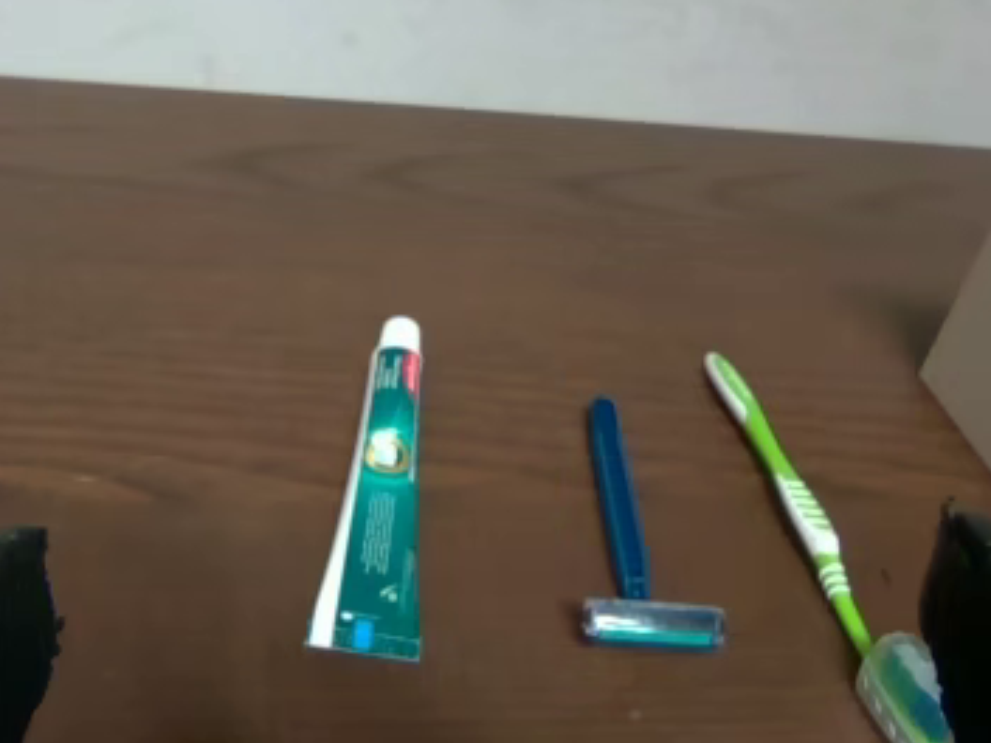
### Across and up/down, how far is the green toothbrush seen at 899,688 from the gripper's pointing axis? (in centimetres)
right 12.5 cm and down 15.9 cm

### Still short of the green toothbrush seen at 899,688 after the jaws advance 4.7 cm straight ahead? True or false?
true

